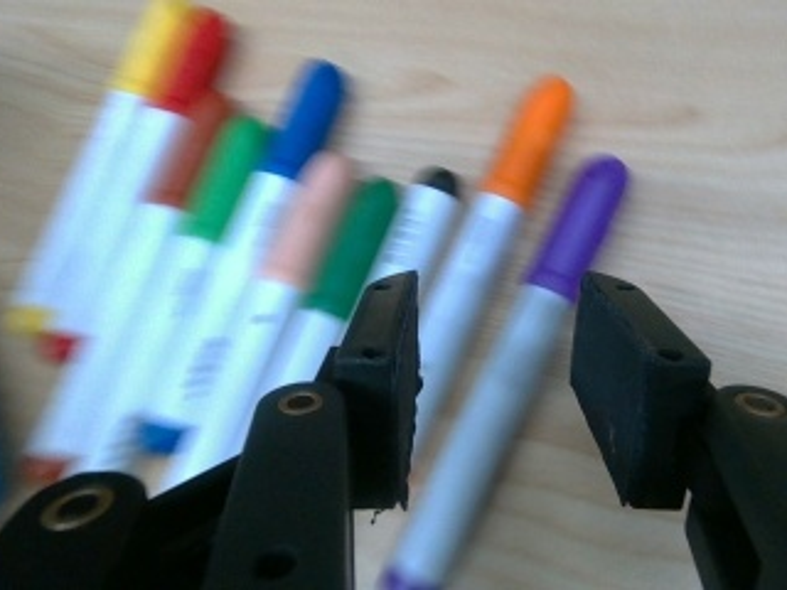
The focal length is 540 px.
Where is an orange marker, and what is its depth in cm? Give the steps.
Location: (461, 288)
Opposite edges: (449, 250), (499, 272)
Size in the image = √((499 − 449)² + (272 − 250)²) = 55 px
Real size ≈ 1.6 cm
Depth = focal length × real size / size in the image = 540 × 1.6 / 55 = 15.7 cm
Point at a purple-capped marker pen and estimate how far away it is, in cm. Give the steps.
Location: (505, 389)
Opposite edges: (484, 366), (535, 391)
Size in the image = √((535 − 484)² + (391 − 366)²) = 57 px
Real size ≈ 1.5 cm
Depth = focal length × real size / size in the image = 540 × 1.5 / 57 = 14.2 cm
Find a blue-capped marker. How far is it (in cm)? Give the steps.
Location: (320, 92)
Opposite edges: (150, 451), (334, 65)
Size in the image = √((334 − 150)² + (451 − 65)²) = 428 px
Real size ≈ 13.5 cm
Depth = focal length × real size / size in the image = 540 × 13.5 / 428 = 17.0 cm
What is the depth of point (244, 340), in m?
0.155
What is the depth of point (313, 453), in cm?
6.2
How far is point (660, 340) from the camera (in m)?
0.078
